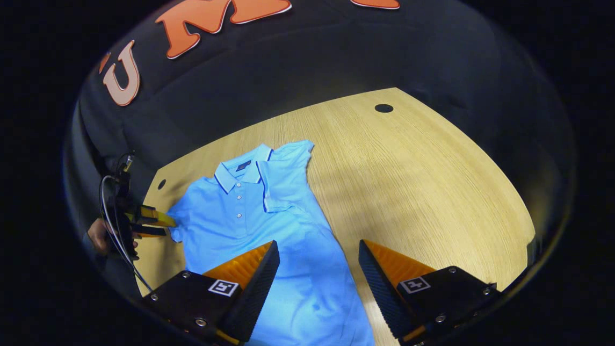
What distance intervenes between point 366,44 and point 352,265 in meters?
0.575

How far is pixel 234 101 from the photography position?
0.441m

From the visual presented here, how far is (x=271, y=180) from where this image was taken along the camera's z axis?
1.044 ft

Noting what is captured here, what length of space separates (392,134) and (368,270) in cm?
32.2

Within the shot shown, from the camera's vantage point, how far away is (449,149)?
260 mm

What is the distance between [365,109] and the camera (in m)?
0.422

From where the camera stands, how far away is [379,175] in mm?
275

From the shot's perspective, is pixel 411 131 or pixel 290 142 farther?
pixel 290 142

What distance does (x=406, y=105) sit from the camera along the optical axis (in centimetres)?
39.5

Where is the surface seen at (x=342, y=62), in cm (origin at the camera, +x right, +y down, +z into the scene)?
(9.7, -35.5, 38.7)

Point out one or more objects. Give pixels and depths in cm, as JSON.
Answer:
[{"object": "wooden tabletop", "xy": [426, 187], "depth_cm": 23.1}, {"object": "blue shirt", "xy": [270, 230], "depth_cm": 25.3}]

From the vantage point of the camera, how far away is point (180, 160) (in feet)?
1.737

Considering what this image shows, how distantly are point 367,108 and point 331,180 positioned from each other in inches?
10.97

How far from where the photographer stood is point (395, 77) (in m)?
0.433

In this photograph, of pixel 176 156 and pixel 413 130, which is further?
pixel 176 156

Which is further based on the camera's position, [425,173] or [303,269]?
[425,173]

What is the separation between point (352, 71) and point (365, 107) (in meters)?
0.139

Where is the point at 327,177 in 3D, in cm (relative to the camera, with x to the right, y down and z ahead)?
(3.6, 0.9, 30.2)
